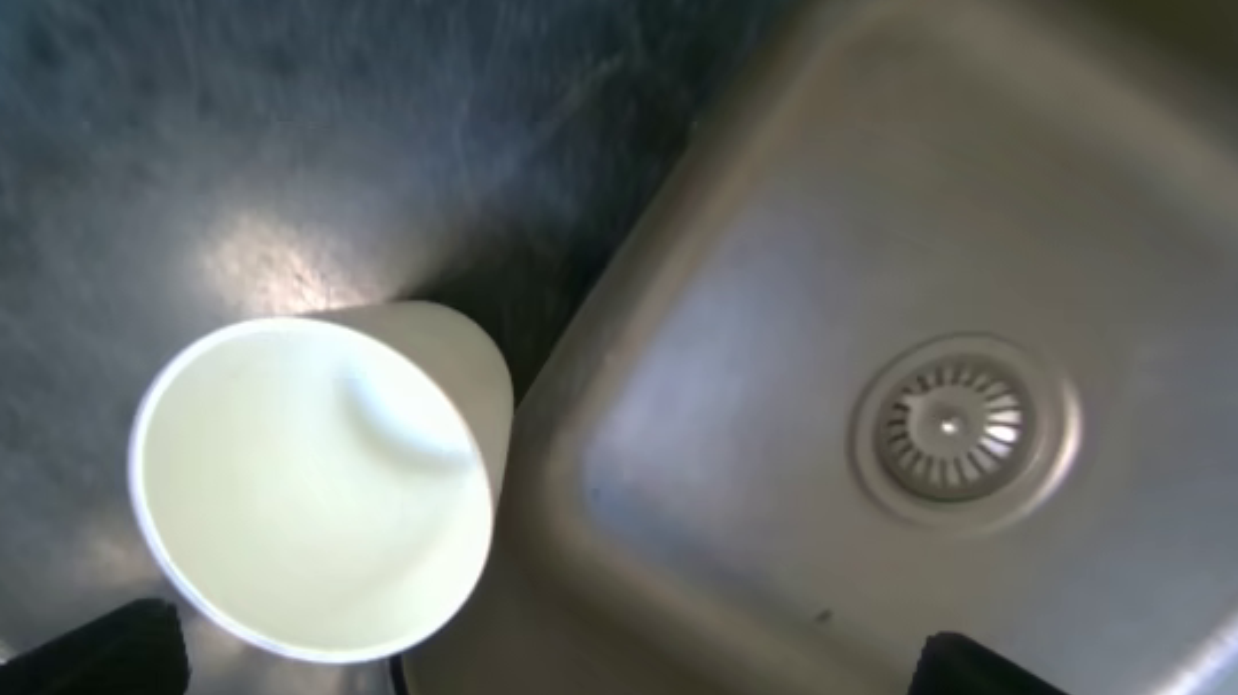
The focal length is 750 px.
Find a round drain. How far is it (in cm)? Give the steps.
Pixel: (966, 443)
Endpoints: (871, 388), (1058, 481)
Apparent size = √((1058 − 871)² + (481 − 388)²) = 209 px
Actual size ≈ 11.0 cm
Distance from the camera = focal length × actual size / apparent size = 750 × 11.0 / 209 = 39.5 cm
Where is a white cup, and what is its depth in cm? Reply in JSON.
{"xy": [317, 446], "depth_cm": 21.4}
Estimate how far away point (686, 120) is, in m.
0.203
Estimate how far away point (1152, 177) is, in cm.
33.3
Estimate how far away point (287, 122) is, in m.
0.215
